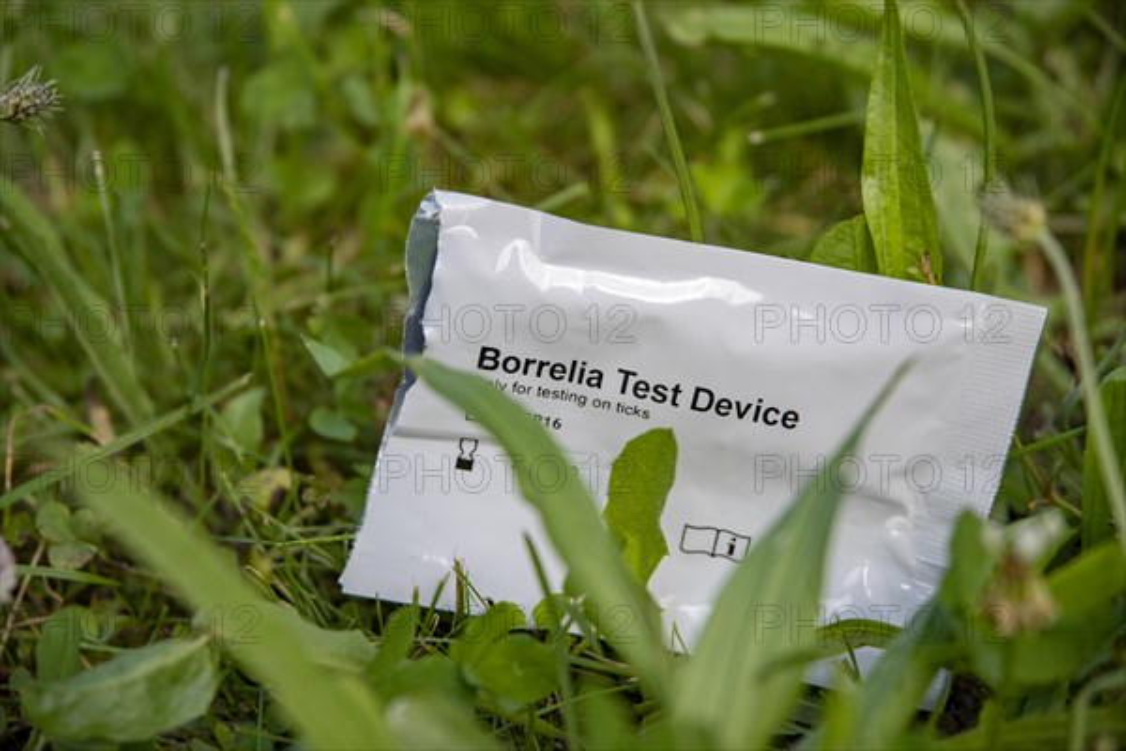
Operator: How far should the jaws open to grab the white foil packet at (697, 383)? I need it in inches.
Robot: roughly 2.9 inches
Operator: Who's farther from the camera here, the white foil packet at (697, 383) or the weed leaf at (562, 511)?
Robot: the white foil packet
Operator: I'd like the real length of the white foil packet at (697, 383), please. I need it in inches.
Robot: roughly 4.5 inches
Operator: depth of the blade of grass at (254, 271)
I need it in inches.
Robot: roughly 15.8 inches
